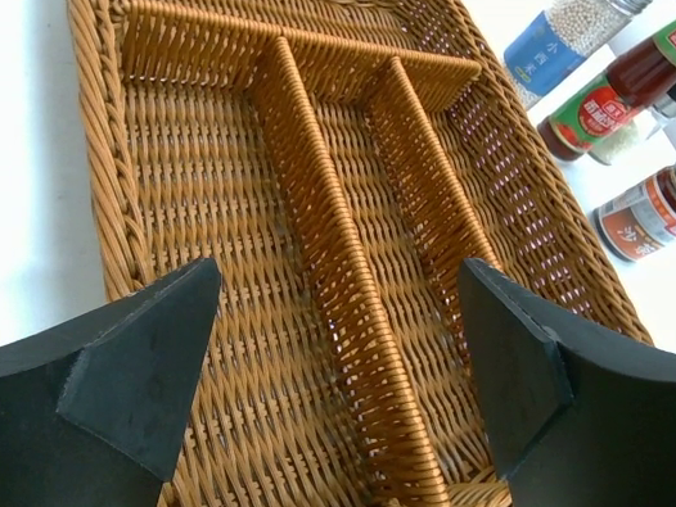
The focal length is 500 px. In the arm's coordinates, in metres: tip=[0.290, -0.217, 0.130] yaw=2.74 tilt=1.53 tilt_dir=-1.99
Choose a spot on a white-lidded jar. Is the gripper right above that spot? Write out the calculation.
White-lidded jar: at (602, 0)
Where the gripper would land: (224, 377)
Gap right in the image ≈ 0.209 m
Gap up in the image ≈ 0.283 m
Image right, in the arm's axes = (cos(yaw), sin(yaw)) = (cos(2.74), sin(2.74)) = (-0.920, 0.391)
Image up, in the arm's axes = (-sin(yaw), cos(yaw)) = (-0.391, -0.920)
Move = gap right * image right + gap up * image up = 0.209 * (-0.920, 0.391) + 0.283 * (-0.391, -0.920) = (-0.303, -0.179) m
New position = tip + move = (0.290, -0.217) + (-0.303, -0.179) = (-0.013, -0.396) m
Distance to move = sqrt((-0.303)^2 + (-0.179)^2) = 0.352 m
Lined up (within 0.02 m)? 0.352 >= 0.02, so no
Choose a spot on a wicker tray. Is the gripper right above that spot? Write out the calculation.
Wicker tray: at (305, 120)
Where the gripper would land: (224, 377)
Gap right in the image ≈ 0.007 m
Gap up in the image ≈ 0.119 m
Image right, in the arm's axes = (cos(yaw), sin(yaw)) = (cos(2.74), sin(2.74)) = (-0.920, 0.391)
Image up, in the arm's axes = (-sin(yaw), cos(yaw)) = (-0.391, -0.920)
Move = gap right * image right + gap up * image up = 0.007 * (-0.920, 0.391) + 0.119 * (-0.391, -0.920) = (-0.053, -0.107) m
New position = tip + move = (0.290, -0.217) + (-0.053, -0.107) = (0.237, -0.324) m
Distance to move = sqrt((-0.053)^2 + (-0.107)^2) = 0.119 m
Lined up (within 0.02 m)? 0.119 >= 0.02, so no
